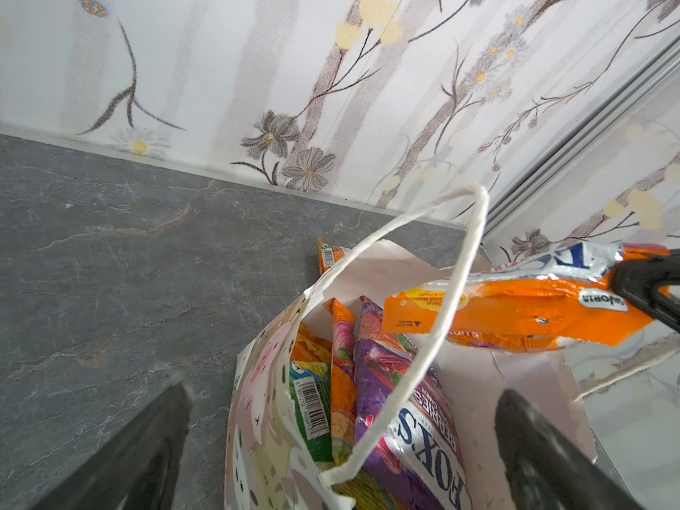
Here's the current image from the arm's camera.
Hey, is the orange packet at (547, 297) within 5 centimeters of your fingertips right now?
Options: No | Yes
No
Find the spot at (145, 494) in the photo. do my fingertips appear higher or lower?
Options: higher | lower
higher
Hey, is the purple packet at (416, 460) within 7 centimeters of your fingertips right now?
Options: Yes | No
No
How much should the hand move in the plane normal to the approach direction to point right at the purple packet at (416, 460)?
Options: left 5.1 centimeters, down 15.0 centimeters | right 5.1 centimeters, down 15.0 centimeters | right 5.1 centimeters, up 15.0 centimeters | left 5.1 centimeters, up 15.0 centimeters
right 5.1 centimeters, down 15.0 centimeters
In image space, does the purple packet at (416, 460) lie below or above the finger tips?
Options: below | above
below
